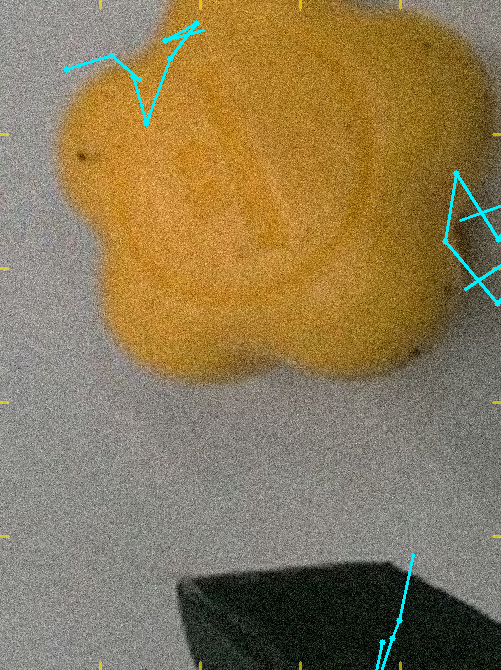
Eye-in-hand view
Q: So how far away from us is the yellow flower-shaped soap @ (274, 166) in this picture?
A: Maybe 12.5 cm.
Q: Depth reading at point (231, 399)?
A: 16.5 cm.
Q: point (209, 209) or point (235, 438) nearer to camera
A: Looks like point (209, 209).
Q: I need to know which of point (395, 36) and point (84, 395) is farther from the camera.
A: Farther: point (84, 395)
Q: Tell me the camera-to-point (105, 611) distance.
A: It's roughly 17.4 cm from the lens.
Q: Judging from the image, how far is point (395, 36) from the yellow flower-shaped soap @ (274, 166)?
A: Around 2.3 cm, point to point.
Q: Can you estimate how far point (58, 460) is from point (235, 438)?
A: Around 3.7 cm.
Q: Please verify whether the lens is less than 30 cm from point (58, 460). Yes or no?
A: Yes.
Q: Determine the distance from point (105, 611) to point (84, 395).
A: About 4.0 cm apart.
